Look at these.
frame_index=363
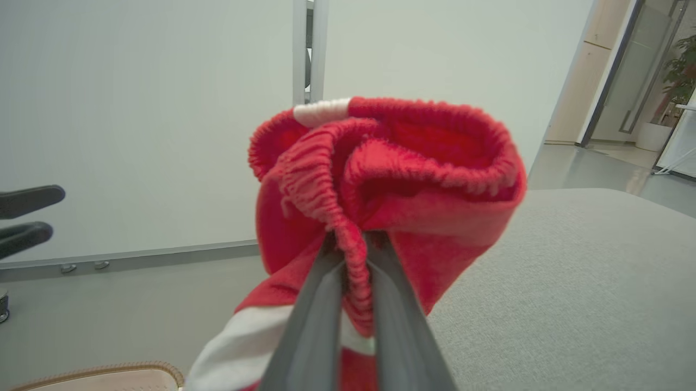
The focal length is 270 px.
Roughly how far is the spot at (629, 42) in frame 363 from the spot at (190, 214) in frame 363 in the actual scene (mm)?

4431

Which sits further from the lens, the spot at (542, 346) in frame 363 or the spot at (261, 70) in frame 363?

spot at (261, 70) in frame 363

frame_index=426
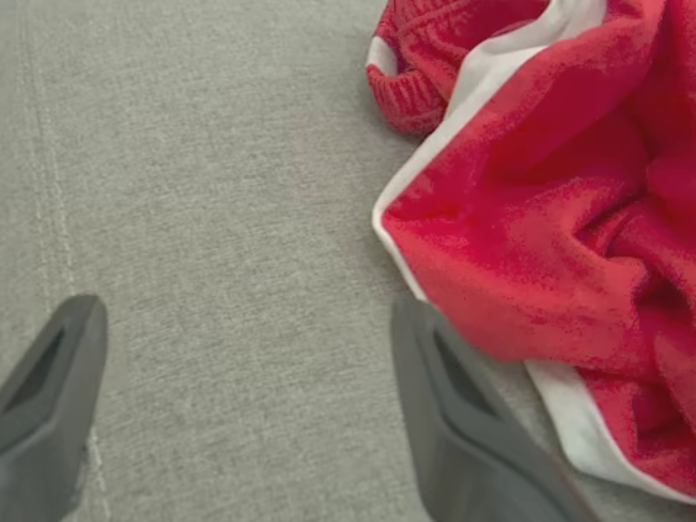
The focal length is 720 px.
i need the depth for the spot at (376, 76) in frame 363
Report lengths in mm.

752

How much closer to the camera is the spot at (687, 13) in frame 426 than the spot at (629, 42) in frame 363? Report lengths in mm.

2524

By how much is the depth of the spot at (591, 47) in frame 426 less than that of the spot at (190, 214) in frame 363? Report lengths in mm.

571

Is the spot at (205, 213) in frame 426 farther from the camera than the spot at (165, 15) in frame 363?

no

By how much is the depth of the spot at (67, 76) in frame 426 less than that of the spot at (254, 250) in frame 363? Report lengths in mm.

657

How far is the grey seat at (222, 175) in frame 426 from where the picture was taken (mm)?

225

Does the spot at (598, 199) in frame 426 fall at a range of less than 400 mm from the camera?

yes

